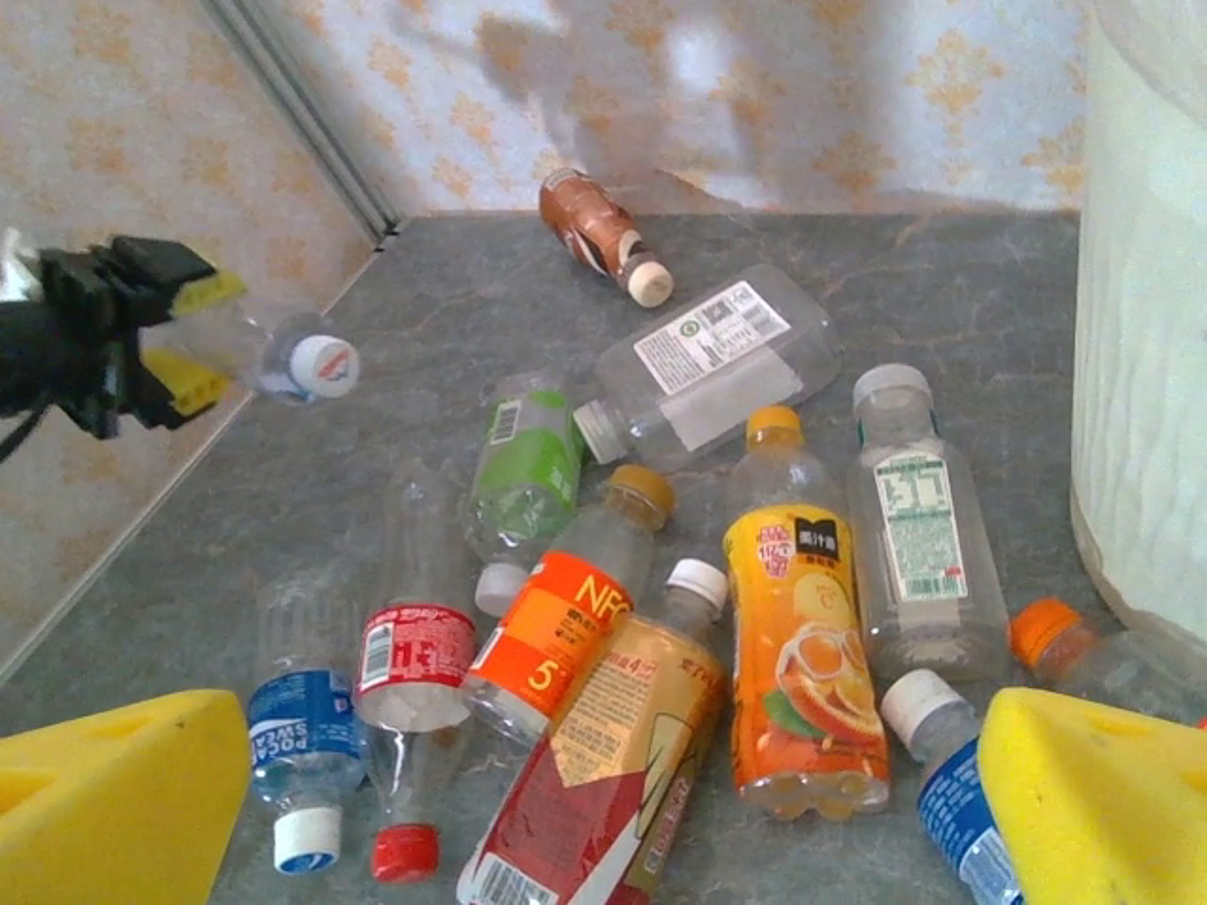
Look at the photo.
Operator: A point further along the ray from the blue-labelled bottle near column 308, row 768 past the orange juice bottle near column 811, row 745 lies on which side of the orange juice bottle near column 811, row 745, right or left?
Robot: right
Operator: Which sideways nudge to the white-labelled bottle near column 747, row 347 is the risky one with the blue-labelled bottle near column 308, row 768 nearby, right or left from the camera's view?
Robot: left
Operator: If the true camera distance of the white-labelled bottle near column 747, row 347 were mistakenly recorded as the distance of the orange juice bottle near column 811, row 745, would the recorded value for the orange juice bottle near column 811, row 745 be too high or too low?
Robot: too high
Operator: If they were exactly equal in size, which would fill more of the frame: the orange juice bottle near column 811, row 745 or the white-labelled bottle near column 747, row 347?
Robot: the orange juice bottle
